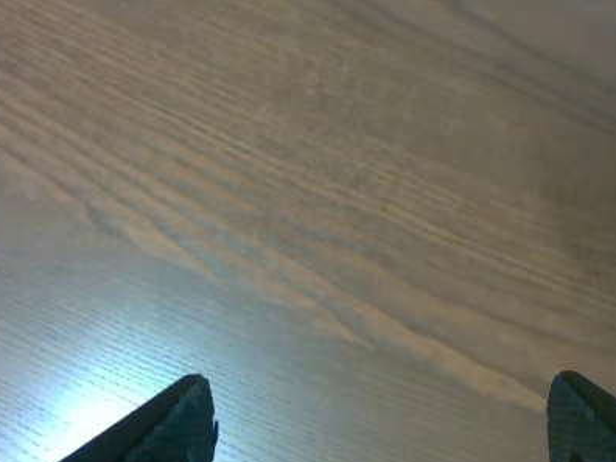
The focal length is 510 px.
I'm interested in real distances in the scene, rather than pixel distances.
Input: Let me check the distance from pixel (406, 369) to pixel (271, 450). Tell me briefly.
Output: Estimated: 97 millimetres.
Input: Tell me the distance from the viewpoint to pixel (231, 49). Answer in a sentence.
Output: Pixel (231, 49) sits about 357 millimetres away.
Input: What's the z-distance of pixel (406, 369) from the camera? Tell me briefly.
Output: Looks like 311 millimetres.
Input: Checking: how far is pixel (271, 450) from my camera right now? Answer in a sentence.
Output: I'd estimate 316 millimetres.
